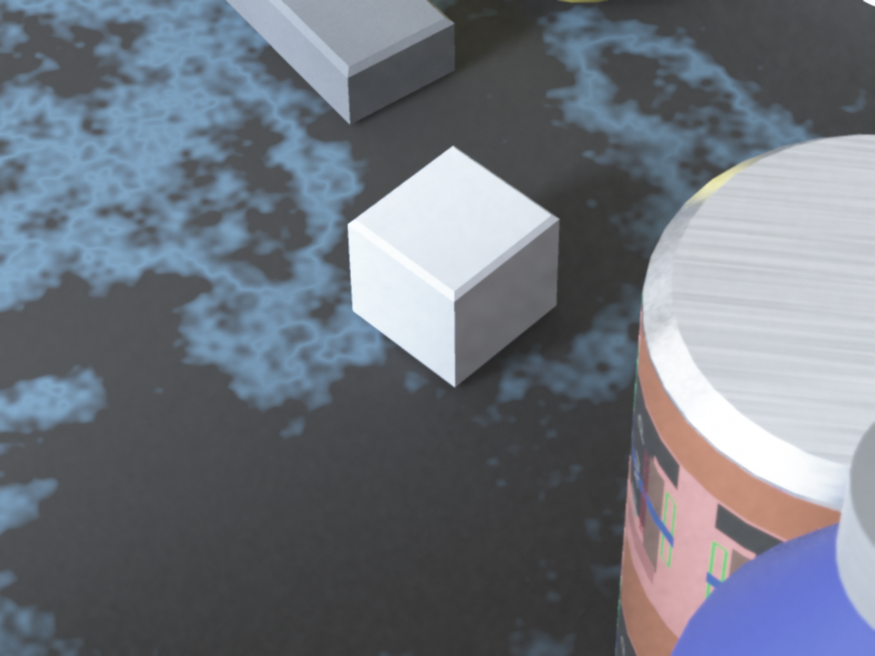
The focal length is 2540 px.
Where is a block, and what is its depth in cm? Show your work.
Location: (454, 264)
Edges: (375, 326), (531, 200)
Size in pixels = √((531 - 375)² + (326 - 200)²) = 201 px
True size ≈ 4.1 cm
Depth = focal length · true size / size in pixels = 2540 · 4.1 / 201 = 51.8 cm
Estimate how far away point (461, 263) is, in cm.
48.7
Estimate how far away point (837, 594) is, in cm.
29.4
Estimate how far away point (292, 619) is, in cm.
46.9
